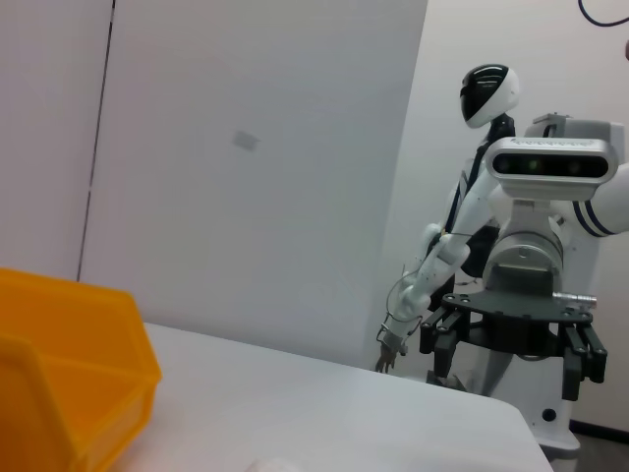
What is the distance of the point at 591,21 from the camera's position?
234.2 cm

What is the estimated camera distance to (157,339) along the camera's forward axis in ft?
2.417

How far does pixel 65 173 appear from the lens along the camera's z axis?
0.758 metres

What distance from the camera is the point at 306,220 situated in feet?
2.571

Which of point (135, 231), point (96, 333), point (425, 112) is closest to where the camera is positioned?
point (96, 333)

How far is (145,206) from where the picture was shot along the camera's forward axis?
2.639ft

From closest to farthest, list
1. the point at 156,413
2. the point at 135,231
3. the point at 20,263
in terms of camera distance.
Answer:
1. the point at 156,413
2. the point at 20,263
3. the point at 135,231

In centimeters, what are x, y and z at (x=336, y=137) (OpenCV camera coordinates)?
(3.7, -13.0, 77.0)

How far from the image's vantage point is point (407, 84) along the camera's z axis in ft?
2.479

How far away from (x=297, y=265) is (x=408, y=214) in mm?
1651

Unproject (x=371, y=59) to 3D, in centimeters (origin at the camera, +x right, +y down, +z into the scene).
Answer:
(7.9, -22.5, 75.7)

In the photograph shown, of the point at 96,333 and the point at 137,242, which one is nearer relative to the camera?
the point at 96,333

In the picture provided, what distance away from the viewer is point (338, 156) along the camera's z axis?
772 mm

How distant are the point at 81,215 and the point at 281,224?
275mm

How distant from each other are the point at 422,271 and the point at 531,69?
1.053m

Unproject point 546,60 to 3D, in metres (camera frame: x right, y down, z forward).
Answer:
(0.924, -0.690, 2.341)

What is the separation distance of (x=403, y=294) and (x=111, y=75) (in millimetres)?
1279

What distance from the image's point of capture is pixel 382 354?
1962 mm

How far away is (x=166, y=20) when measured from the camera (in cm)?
77.7

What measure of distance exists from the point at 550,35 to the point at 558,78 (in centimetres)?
16.8

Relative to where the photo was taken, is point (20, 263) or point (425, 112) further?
point (425, 112)

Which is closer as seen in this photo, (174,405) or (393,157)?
(174,405)

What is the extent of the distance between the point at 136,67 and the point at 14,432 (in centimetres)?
55.7
